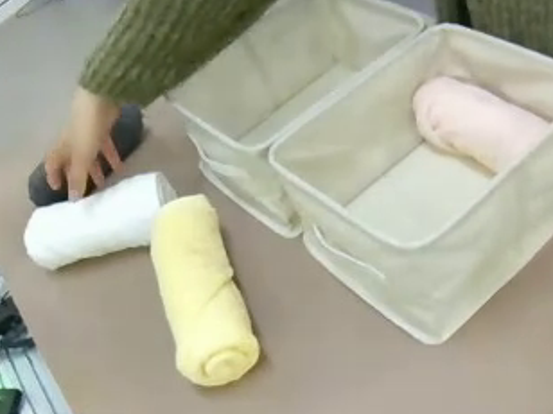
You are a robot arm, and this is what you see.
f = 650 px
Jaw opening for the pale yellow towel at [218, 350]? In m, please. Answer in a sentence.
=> The estimated width of the pale yellow towel at [218, 350] is 0.08 meters.
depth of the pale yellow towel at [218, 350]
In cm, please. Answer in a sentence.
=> Measured from the camera, the pale yellow towel at [218, 350] is 63 centimeters away.
